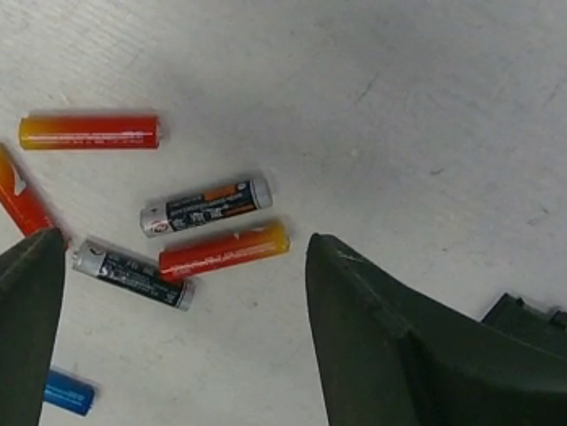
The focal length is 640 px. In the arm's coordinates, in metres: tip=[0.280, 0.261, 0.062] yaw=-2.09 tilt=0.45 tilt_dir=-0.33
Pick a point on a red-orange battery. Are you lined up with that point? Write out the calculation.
Red-orange battery: pixel (226, 249)
Spot straight below the gripper: (201, 148)
Error right in the image ≈ 0.009 m
Error up in the image ≈ -0.032 m
Image right, in the arm's axes = (cos(yaw), sin(yaw)) = (cos(-2.09), sin(-2.09)) = (-0.496, -0.868)
Image up, in the arm's axes = (-sin(yaw), cos(yaw)) = (0.868, -0.496)
Move = error right × image right + error up × image up = 0.009 × (-0.496, -0.868) + (-0.032) × (0.868, -0.496) = (-0.032, 0.008) m
Goal = tip + move = (0.280, 0.261) + (-0.032, 0.008) = (0.248, 0.269) m
Length of the move = √((-0.032)² + 0.008²) = 0.033 m
Lined up (within 0.02 m)? 0.033 ≥ 0.02, so no
